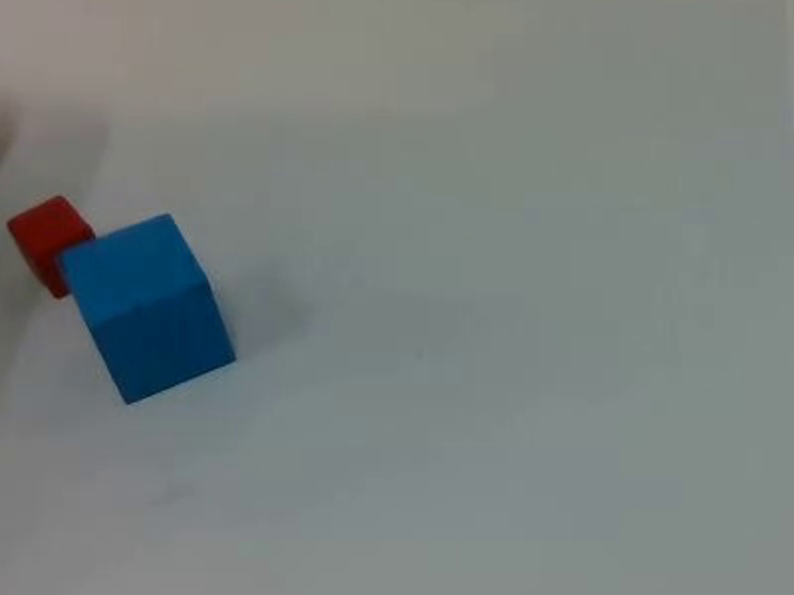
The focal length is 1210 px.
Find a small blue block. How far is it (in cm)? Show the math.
Pixel: (139, 284)
Edge pixels: (117, 233), (178, 381)
Apparent span = sqrt((178 - 117)**2 + (381 - 233)**2) = 160 px
True span ~ 6.6 cm
Distance from the camera = focal length * true span / apparent span = 1210 * 6.6 / 160 = 49.9 cm
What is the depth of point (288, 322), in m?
0.542
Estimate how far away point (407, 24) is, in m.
0.694
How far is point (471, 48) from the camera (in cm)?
67.8
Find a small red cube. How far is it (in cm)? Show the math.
Pixel: (46, 229)
Edge pixels: (29, 262), (89, 227)
Apparent span = sqrt((89 - 29)**2 + (262 - 227)**2) = 69 px
True span ~ 3.0 cm
Distance from the camera = focal length * true span / apparent span = 1210 * 3.0 / 69 = 52.6 cm
